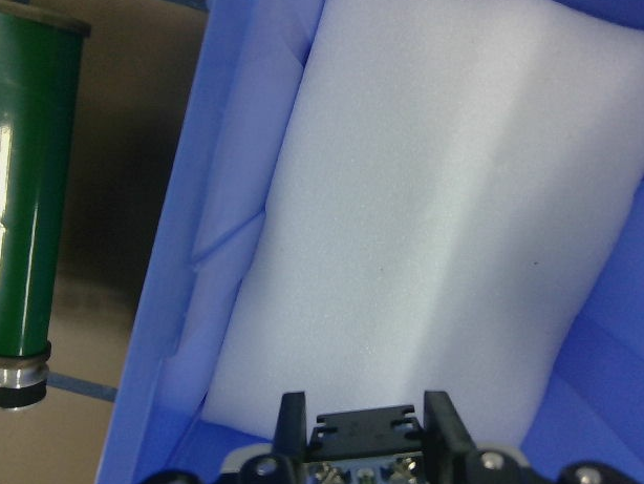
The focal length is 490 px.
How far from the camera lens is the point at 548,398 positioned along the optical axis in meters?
0.264

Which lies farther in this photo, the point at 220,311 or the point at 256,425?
the point at 256,425

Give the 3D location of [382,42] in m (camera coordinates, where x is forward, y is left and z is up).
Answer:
(0.235, -0.029, 0.096)

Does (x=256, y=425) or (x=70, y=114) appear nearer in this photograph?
(x=70, y=114)

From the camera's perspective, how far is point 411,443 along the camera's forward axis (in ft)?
0.466

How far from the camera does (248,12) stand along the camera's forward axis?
12.9cm

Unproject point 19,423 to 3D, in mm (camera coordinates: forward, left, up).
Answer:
(316, 196, -117)

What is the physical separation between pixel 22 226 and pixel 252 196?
10.3 centimetres

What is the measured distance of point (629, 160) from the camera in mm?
238

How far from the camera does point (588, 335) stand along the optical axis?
0.806 feet

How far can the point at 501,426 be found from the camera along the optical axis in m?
0.272

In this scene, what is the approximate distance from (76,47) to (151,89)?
6.2 centimetres

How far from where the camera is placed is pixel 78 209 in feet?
0.934

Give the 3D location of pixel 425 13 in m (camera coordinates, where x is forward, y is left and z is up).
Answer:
(0.232, -0.049, 0.109)

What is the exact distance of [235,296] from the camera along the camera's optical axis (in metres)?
0.256

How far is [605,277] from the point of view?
24.6cm

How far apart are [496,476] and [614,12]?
22.2 centimetres

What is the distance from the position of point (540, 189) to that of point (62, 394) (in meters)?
0.308

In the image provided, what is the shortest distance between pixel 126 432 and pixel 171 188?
0.081 meters

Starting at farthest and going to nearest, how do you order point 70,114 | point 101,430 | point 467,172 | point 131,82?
point 101,430 → point 131,82 → point 467,172 → point 70,114

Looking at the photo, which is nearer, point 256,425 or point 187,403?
point 187,403

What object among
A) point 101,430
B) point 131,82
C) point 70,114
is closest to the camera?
point 70,114

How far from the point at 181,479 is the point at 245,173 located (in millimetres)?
111
